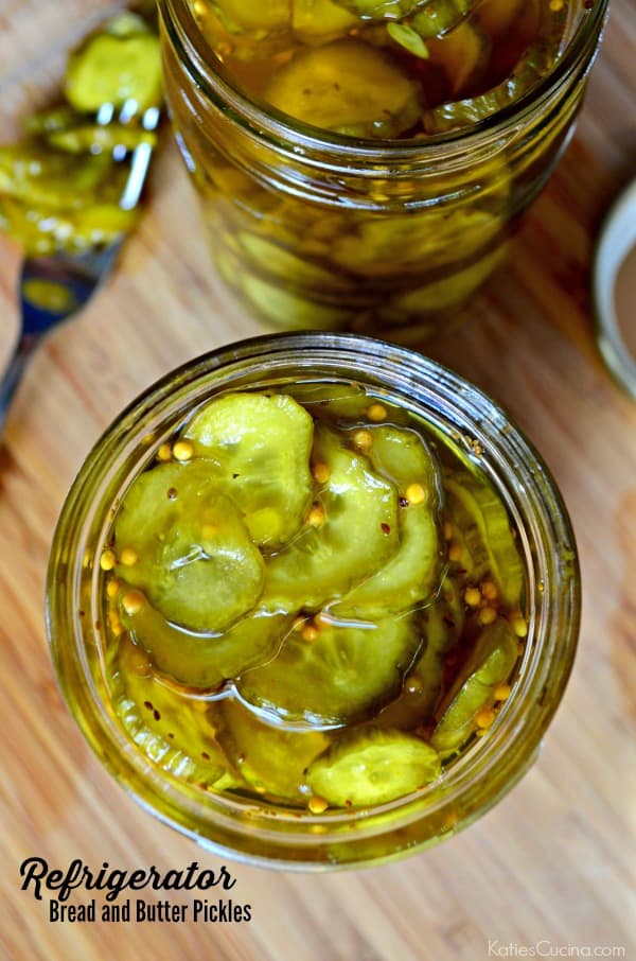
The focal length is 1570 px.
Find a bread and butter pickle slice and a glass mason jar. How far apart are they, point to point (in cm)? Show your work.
Bread and butter pickle slice: pixel (412, 524), depth ≈ 25.9 cm
Glass mason jar: pixel (534, 548), depth ≈ 27.3 cm
Offset in the image plane ≈ 2.2 cm
Depth offset = 27.3 - 25.9 = 1.4 cm
Total distance = √(offset in the image plane² + depth offset²) = √(2.2² + 1.4²) = 2.6 cm
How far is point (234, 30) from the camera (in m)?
0.253
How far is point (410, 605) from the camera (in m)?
0.260
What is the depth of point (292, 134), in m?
0.241
